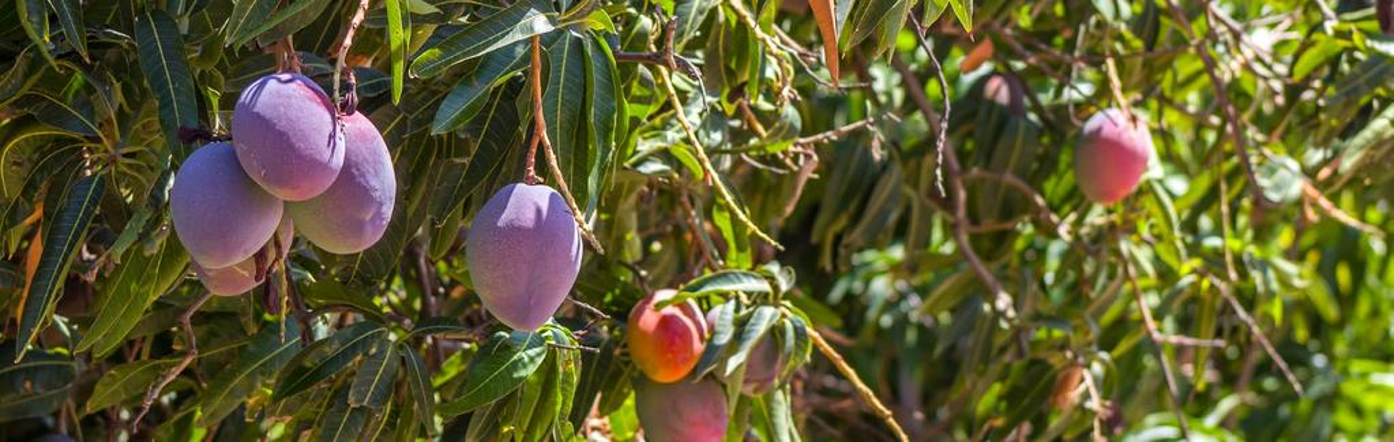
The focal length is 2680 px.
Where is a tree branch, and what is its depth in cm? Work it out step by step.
Location: (953, 176)
Endpoints: (910, 14), (1009, 318)
Apparent span = √((1009 − 910)² + (318 − 14)²) = 320 px
Physical span ≈ 37.9 cm
Distance from the camera = focal length × physical span / apparent span = 2680 × 37.9 / 320 = 317.4 cm
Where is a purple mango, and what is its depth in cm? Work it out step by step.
Location: (523, 254)
Endpoints: (519, 329), (528, 184)
Apparent span = √((528 − 519)² + (329 − 184)²) = 145 px
Physical span ≈ 10.4 cm
Distance from the camera = focal length × physical span / apparent span = 2680 × 10.4 / 145 = 192.2 cm
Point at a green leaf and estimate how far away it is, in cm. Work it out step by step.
Location: (57, 257)
Endpoints: (14, 359), (93, 176)
Apparent span = √((93 − 14)² + (359 − 176)²) = 199 px
Physical span ≈ 15.4 cm
Distance from the camera = focal length × physical span / apparent span = 2680 × 15.4 / 199 = 207.4 cm
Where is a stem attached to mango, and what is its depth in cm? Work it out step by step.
Location: (548, 148)
Endpoints: (534, 37), (596, 251)
Apparent span = √((596 − 534)² + (251 − 37)²) = 223 px
Physical span ≈ 16.5 cm
Distance from the camera = focal length × physical span / apparent span = 2680 × 16.5 / 223 = 198.3 cm
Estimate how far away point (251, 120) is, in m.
1.810
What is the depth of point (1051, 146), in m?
3.367
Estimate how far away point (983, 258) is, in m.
3.434
